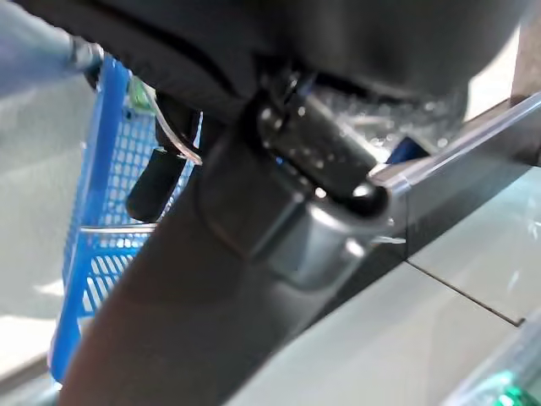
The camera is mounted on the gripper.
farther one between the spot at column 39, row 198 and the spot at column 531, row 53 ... the spot at column 531, row 53
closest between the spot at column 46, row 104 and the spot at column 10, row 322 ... the spot at column 46, row 104
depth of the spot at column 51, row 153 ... 16.1 inches
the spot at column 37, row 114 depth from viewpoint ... 15.1 inches
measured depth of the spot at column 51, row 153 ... 16.1 inches
